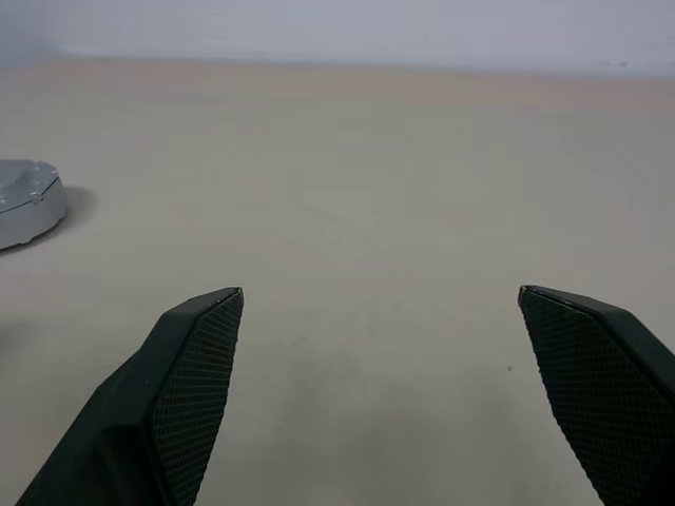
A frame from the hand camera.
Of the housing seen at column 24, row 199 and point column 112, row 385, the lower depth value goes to point column 112, row 385.
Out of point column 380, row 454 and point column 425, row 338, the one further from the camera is point column 425, row 338.
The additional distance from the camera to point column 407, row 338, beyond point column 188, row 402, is 110 millimetres.
